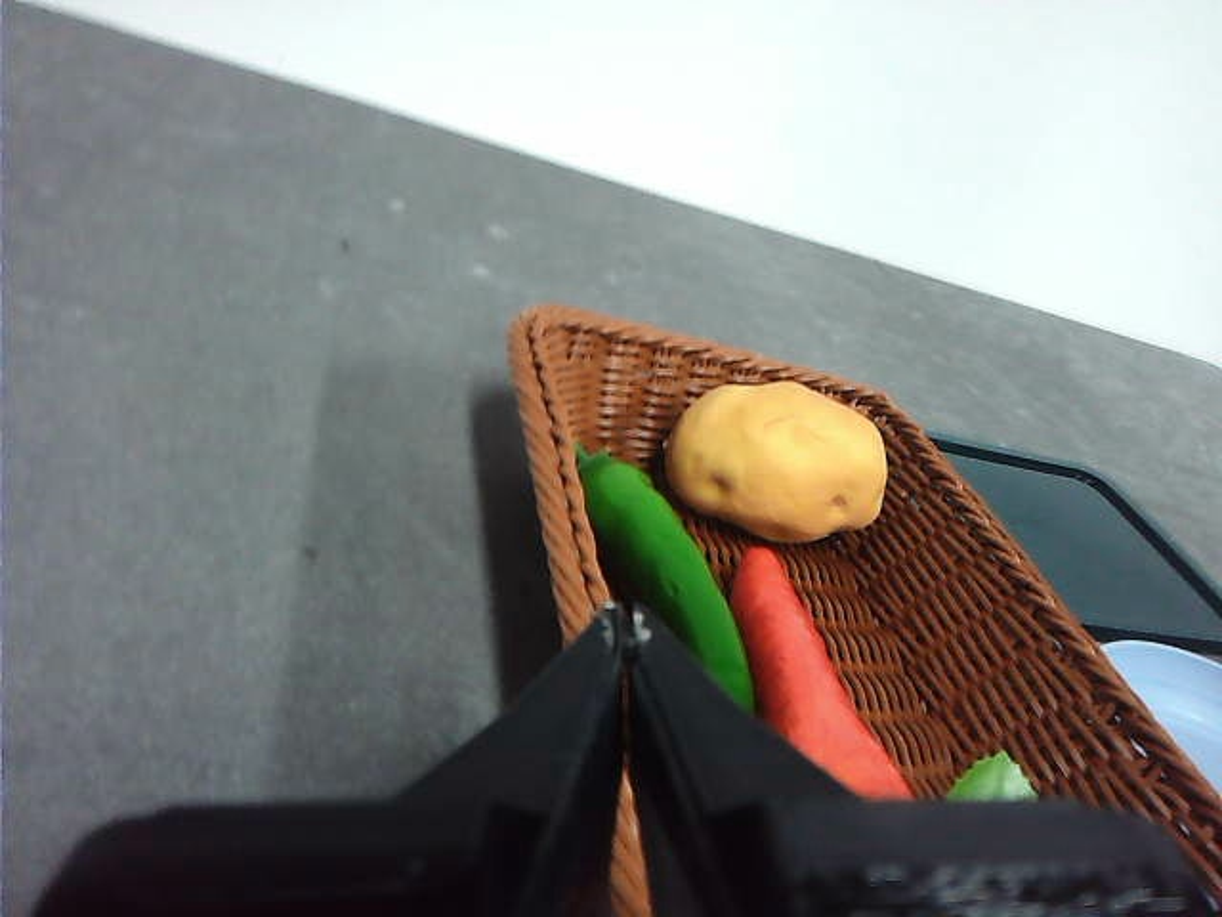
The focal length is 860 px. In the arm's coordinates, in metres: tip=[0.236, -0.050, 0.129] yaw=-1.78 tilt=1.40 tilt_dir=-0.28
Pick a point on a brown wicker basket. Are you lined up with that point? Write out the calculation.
Brown wicker basket: pixel (539, 430)
Spot straight below the gripper: below the image
Offset right in the image ≈ -0.009 m
Offset up in the image ≈ 0.154 m
Image right, in the arm's axes = (cos(yaw), sin(yaw)) = (cos(-1.78), sin(-1.78)) = (-0.208, -0.978)
Image up, in the arm's axes = (-sin(yaw), cos(yaw)) = (0.978, -0.208)
Move = offset right * image right + offset up * image up = -0.009 * (-0.208, -0.978) + 0.154 * (0.978, -0.208) = (0.152, -0.023) m
Goal = tip + move = (0.236, -0.050) + (0.152, -0.023) = (0.388, -0.073) m
Length of the move = sqrt(0.152^2 + (-0.023)^2) = 0.154 m
Lined up (within 0.02 m)? 0.154 >= 0.02, so no
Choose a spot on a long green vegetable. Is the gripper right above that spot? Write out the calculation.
Long green vegetable: pixel (659, 554)
Spot straight below the gripper: below the image
Offset right in the image ≈ 0.041 m
Offset up in the image ≈ 0.140 m
Image right, in the arm's axes = (cos(yaw), sin(yaw)) = (cos(-1.78), sin(-1.78)) = (-0.208, -0.978)
Image up, in the arm's axes = (-sin(yaw), cos(yaw)) = (0.978, -0.208)
Move = offset right * image right + offset up * image up = 0.041 * (-0.208, -0.978) + 0.140 * (0.978, -0.208) = (0.128, -0.069) m
Goal = tip + move = (0.236, -0.050) + (0.128, -0.069) = (0.364, -0.119) m
Length of the move = sqrt(0.128^2 + (-0.069)^2) = 0.145 m
Lined up (within 0.02 m)? 0.145 >= 0.02, so no
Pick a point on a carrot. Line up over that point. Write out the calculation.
Carrot: pixel (802, 669)
Spot straight below the gripper: below the image
Offset right in the image ≈ 0.087 m
Offset up in the image ≈ 0.103 m
Image right, in the arm's axes = (cos(yaw), sin(yaw)) = (cos(-1.78), sin(-1.78)) = (-0.208, -0.978)
Image up, in the arm's axes = (-sin(yaw), cos(yaw)) = (0.978, -0.208)
Move = offset right * image right + offset up * image up = 0.087 * (-0.208, -0.978) + 0.103 * (0.978, -0.208) = (0.083, -0.107) m
Goal = tip + move = (0.236, -0.050) + (0.083, -0.107) = (0.319, -0.157) m
Length of the move = sqrt(0.083^2 + (-0.107)^2) = 0.135 m
Lined up already (within 0.02 m)? 0.135 >= 0.02, so no
